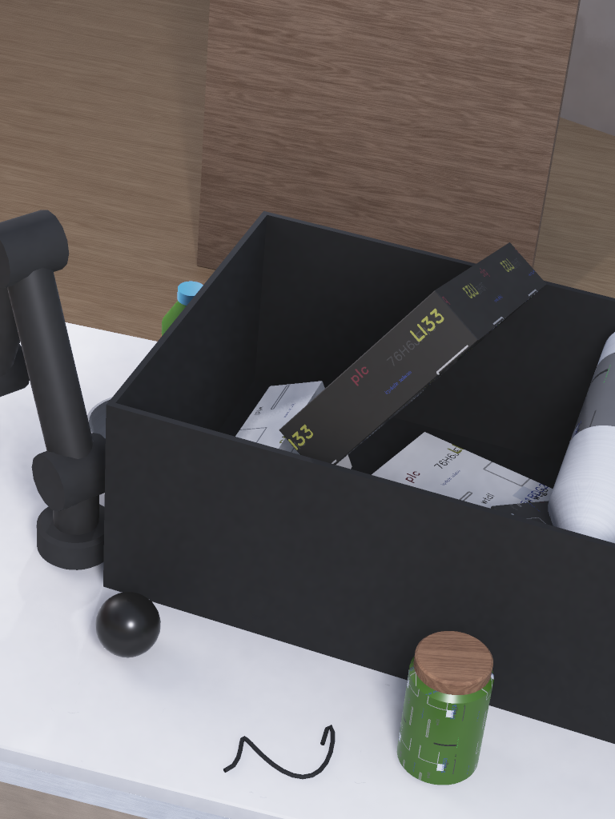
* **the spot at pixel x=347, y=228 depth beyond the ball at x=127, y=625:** 2.17 m
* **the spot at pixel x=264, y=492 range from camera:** 1.63 m
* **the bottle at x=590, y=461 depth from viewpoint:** 1.67 m
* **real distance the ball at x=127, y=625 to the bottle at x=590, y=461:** 0.45 m
